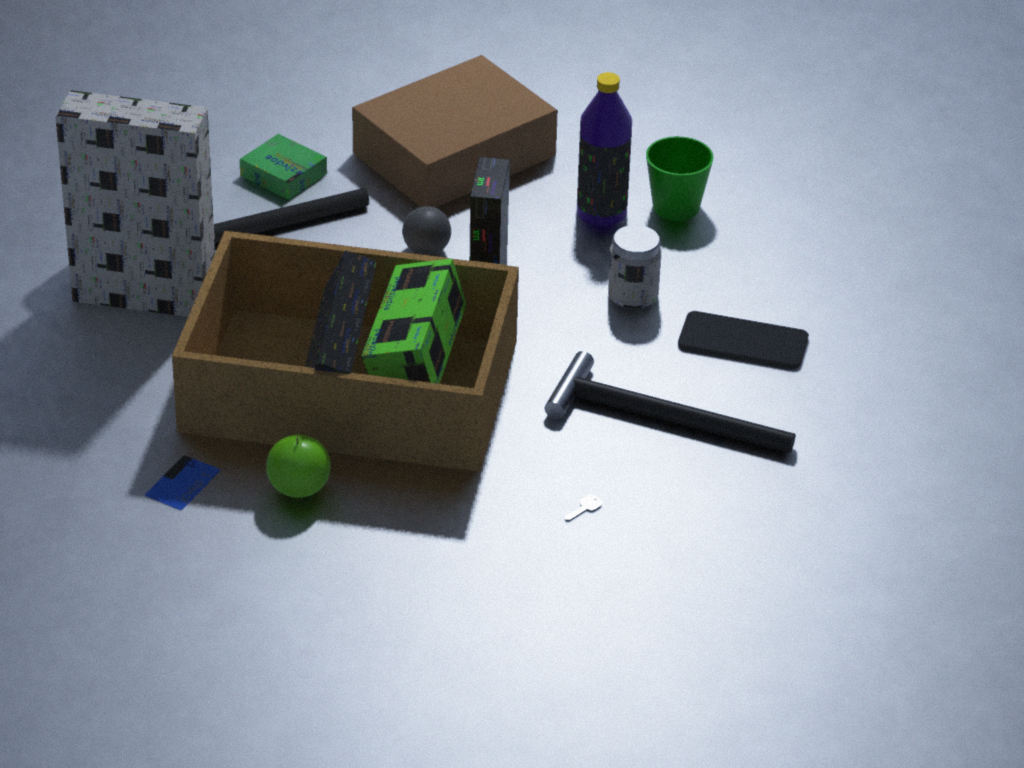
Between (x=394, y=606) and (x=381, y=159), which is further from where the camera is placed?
(x=381, y=159)

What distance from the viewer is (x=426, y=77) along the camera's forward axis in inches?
161.59

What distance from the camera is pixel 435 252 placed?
12.765 feet

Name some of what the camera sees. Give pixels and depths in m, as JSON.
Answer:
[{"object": "bottle", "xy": [604, 155], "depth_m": 3.901}, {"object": "card", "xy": [182, 482], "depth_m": 3.549}]

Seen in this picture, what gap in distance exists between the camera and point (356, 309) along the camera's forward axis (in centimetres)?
357.8

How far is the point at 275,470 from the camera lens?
3496mm

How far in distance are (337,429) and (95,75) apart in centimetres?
91.1

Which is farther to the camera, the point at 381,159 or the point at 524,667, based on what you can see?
the point at 381,159

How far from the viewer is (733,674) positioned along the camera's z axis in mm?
3317

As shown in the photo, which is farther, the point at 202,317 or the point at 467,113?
the point at 467,113

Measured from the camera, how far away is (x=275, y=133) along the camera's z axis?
13.540 feet

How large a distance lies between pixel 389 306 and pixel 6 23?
1023 mm

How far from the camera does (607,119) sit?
12.714ft

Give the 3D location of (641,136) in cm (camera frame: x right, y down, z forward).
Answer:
(18.2, -34.8, 414.0)

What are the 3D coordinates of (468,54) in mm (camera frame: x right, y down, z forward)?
(-63, -481, 4294)

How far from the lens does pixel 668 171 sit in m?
4.01

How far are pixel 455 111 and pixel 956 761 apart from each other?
49.96 inches

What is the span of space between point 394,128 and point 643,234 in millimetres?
417
